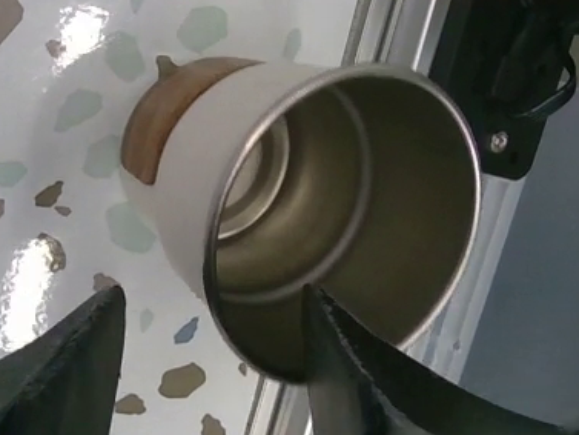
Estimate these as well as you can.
Is the surface at [287, 92] farther from the camera than the surface at [69, 159], or is it the other way around? -> the surface at [69, 159]
Is the surface at [191, 257] farther from the camera than the surface at [469, 166], or is it the other way around? -> the surface at [469, 166]
Is the surface at [197, 381] farther from the camera than the surface at [426, 245], or is it the other way around? -> the surface at [197, 381]
How far would I have to move to get from the surface at [426, 245] to the surface at [191, 257] in a straight line? -> 7.4 cm
